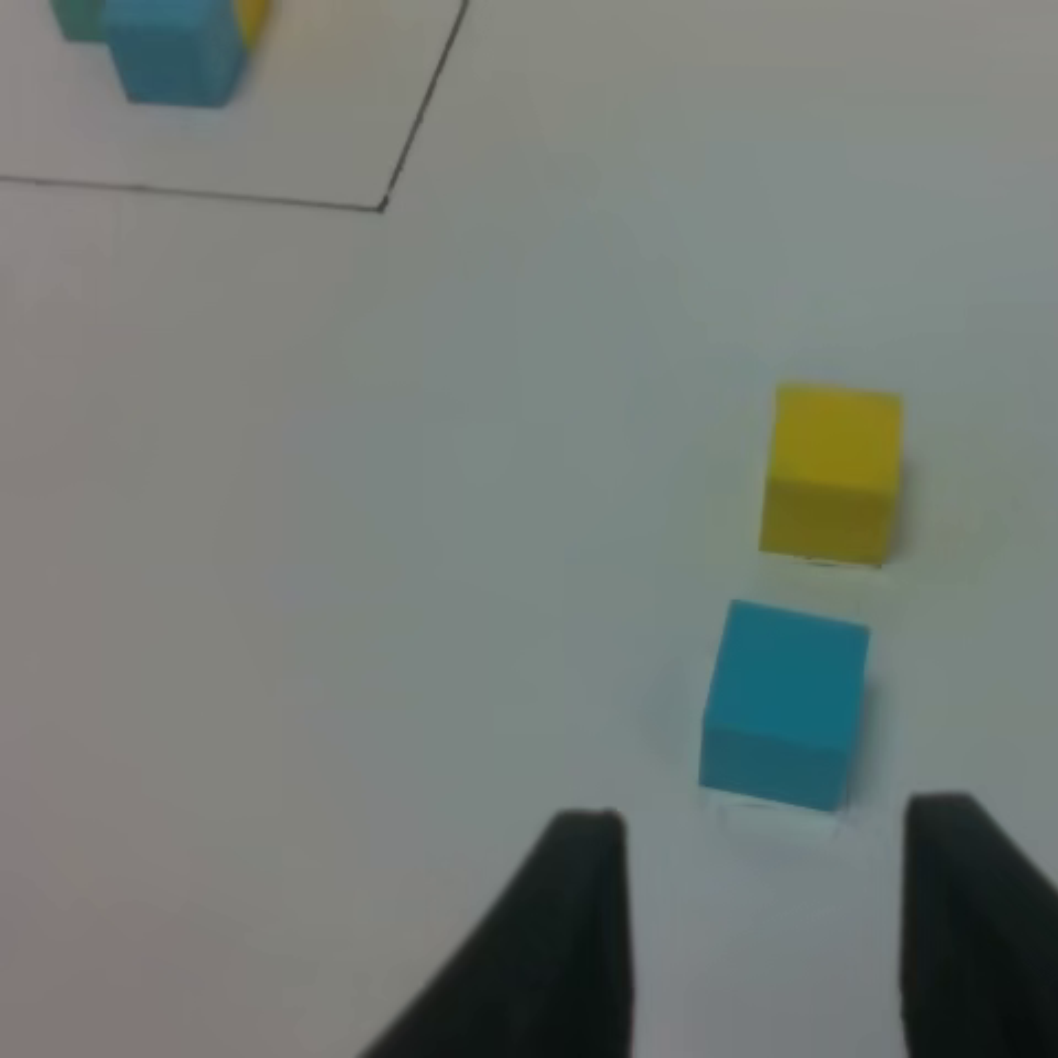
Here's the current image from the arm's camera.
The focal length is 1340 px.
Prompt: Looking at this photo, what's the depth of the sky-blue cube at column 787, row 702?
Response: 36.6 centimeters.

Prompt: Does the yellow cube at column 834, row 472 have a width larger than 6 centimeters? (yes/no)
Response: No.

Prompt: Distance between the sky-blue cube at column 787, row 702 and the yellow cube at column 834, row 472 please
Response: 8.2 centimeters.

